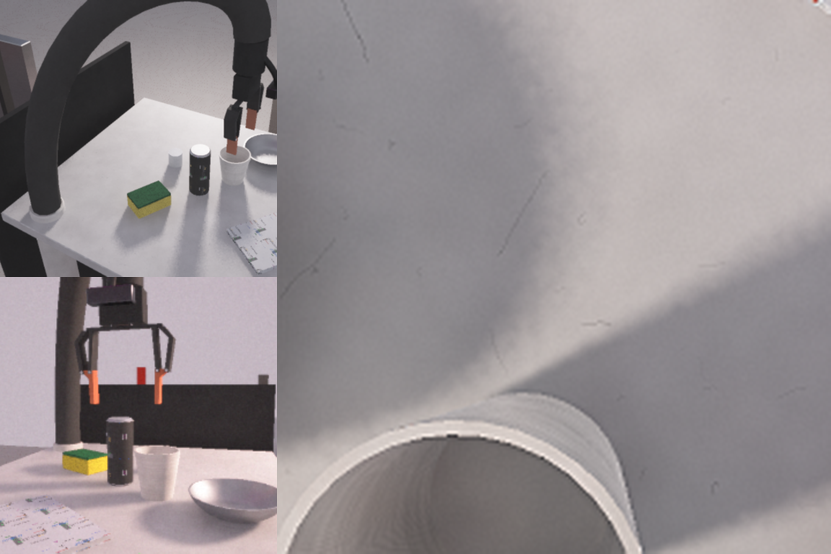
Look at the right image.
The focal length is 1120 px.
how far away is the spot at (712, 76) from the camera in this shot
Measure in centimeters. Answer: 31.0 centimeters
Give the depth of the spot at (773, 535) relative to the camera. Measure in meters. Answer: 0.322 meters
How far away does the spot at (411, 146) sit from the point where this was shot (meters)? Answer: 0.324 meters
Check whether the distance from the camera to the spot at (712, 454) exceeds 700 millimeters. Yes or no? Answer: No
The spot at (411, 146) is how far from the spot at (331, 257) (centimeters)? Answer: 3.9 centimeters
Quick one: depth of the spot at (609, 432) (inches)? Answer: 12.8 inches
